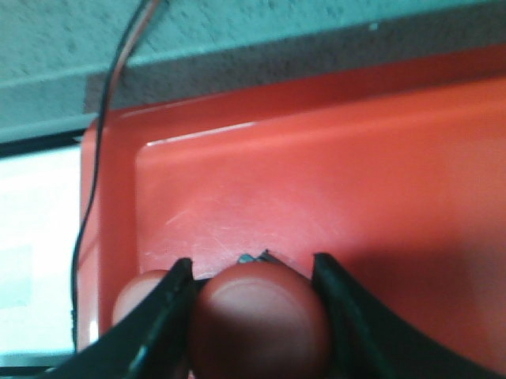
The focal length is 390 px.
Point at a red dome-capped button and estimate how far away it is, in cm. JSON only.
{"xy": [258, 320], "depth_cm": 8.5}
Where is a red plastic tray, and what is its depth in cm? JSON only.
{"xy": [411, 181], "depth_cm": 23.8}
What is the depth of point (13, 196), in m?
0.286
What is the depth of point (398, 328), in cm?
7.4
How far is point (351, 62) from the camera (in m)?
0.200
